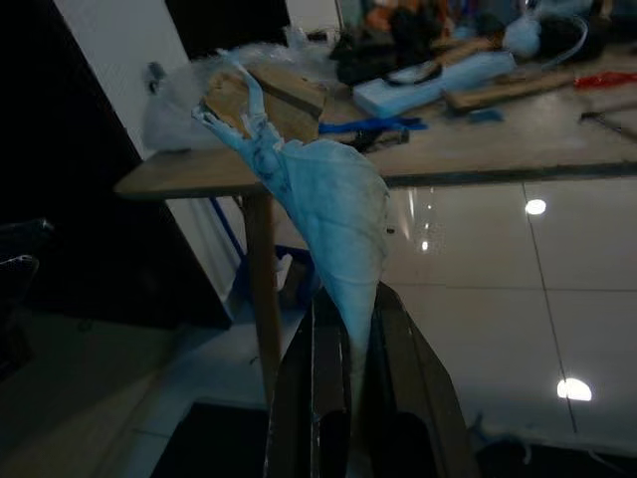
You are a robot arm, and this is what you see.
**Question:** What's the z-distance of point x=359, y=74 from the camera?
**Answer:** Depth: 56.0 cm.

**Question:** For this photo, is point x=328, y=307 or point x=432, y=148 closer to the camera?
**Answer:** The closer one is point x=328, y=307.

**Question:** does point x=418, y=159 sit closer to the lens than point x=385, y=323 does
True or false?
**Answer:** false

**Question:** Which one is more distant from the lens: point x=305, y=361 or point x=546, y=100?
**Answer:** That's point x=546, y=100.

